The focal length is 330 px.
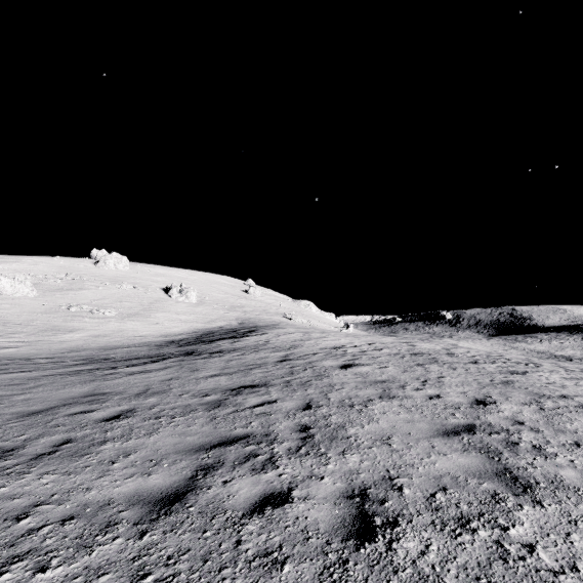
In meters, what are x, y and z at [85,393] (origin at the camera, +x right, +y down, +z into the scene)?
(-5.84, 2.91, 9.43)

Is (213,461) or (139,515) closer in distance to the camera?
(139,515)

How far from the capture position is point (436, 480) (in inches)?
162

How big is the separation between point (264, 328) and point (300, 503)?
33.9 m

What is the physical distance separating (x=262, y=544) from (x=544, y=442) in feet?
16.3

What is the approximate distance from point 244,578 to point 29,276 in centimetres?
6569

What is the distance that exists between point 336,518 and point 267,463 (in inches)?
59.6

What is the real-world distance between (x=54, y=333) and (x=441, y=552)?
37.5 meters

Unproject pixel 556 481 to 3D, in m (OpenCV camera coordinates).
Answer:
(3.28, 2.34, 4.12)

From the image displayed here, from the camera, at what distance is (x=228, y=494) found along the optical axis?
393 centimetres

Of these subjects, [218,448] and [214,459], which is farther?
[218,448]

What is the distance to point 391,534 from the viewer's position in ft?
10.3

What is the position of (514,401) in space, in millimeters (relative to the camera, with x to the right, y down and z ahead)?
(5392, 2648, 7988)

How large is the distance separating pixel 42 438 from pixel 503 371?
1401 centimetres

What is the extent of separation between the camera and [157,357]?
17954mm

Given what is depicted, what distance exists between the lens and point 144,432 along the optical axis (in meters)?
6.08

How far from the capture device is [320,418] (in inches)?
259

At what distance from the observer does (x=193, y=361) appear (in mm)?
15531

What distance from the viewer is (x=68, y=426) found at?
6517 mm

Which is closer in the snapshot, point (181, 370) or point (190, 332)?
point (181, 370)

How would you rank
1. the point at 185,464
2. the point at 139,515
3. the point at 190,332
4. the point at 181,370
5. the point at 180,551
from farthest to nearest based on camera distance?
the point at 190,332 → the point at 181,370 → the point at 185,464 → the point at 139,515 → the point at 180,551

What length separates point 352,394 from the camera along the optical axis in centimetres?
832

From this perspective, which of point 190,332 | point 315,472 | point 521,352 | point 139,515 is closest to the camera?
point 139,515
